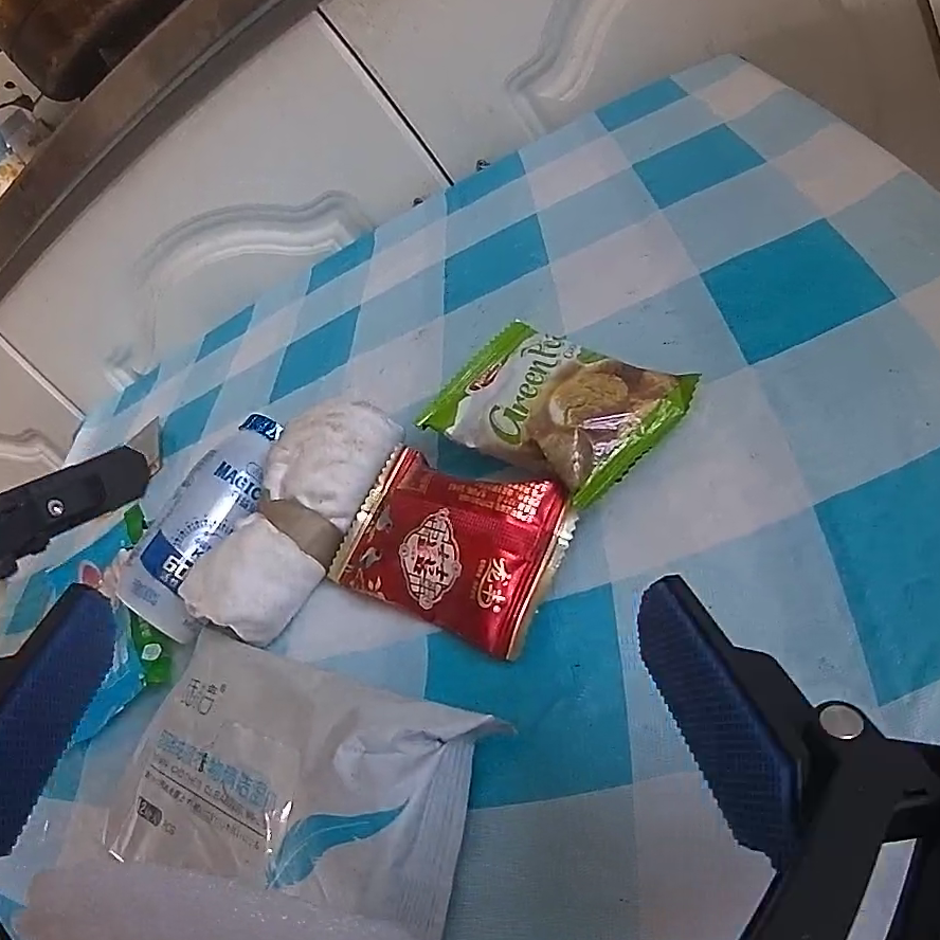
If an outpainting tool extended the scene outward past the red wrapper, away from the white pouch, which border would grow, right or left?
Right.
In the image, which direction should the white pouch be nudged to increase its distance from the red wrapper, left or right?
Left.
